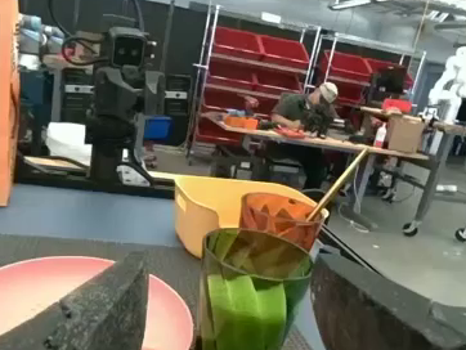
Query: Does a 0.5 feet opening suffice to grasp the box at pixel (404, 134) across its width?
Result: no
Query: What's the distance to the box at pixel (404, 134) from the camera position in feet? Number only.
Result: 10.6
